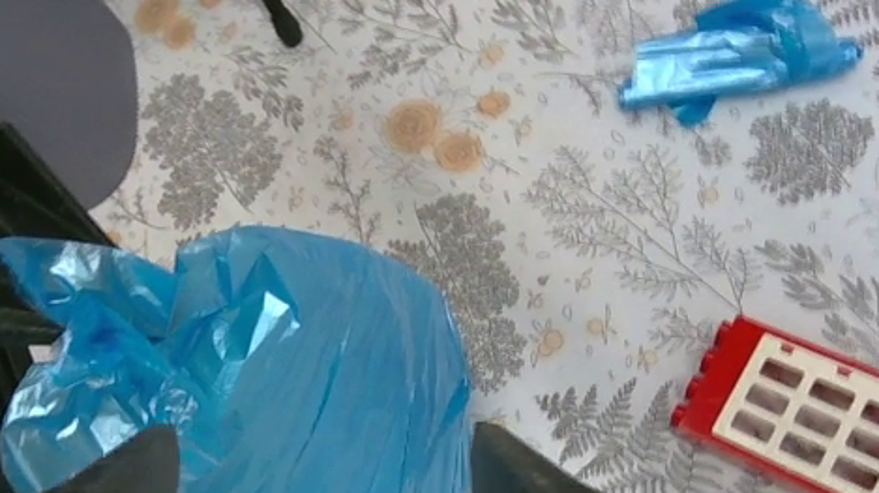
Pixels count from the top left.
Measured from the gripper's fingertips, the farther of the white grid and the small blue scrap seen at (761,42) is the small blue scrap.
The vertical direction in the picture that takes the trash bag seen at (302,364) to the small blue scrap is up.
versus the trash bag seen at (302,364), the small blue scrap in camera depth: farther
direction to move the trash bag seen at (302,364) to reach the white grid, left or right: right
